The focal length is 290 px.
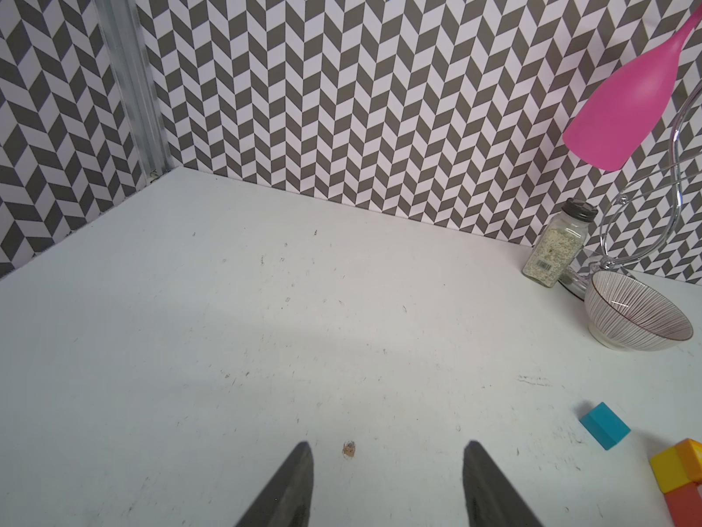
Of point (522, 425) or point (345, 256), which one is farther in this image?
point (345, 256)

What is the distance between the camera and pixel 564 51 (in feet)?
1.290

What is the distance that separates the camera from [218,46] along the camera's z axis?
451mm

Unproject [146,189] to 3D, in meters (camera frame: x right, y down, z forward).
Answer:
(-0.281, -0.092, 0.455)

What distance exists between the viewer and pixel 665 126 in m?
0.416

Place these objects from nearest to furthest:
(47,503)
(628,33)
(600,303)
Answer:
(47,503)
(600,303)
(628,33)

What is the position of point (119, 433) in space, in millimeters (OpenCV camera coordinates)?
(-156, 109, 210)

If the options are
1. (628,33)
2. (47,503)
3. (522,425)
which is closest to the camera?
(47,503)

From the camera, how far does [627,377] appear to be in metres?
0.304

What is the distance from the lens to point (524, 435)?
23.6cm

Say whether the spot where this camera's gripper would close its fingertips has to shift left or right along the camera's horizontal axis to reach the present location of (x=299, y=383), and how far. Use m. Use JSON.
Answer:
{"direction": "left", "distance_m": 0.053}

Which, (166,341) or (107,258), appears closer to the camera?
(166,341)

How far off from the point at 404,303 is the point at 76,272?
33.4 centimetres

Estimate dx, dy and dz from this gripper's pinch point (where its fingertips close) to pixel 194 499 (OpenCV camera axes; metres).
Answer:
(-0.107, 0.079, 0.095)

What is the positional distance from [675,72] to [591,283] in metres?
0.220

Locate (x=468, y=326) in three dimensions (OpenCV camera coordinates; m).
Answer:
(0.141, 0.071, 0.332)

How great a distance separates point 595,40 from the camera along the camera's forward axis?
383mm

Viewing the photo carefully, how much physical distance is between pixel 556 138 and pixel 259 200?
1.543 feet

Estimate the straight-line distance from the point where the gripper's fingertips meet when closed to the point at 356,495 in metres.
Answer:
0.137

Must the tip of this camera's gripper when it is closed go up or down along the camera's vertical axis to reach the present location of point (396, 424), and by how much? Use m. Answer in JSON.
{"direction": "down", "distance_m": 0.067}

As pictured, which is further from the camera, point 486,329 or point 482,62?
point 482,62

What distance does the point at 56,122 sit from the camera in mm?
403

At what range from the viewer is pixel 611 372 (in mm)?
307

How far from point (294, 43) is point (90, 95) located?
0.269 meters

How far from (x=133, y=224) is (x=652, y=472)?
59.2cm

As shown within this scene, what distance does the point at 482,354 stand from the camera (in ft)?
0.990

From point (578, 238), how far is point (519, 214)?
153mm
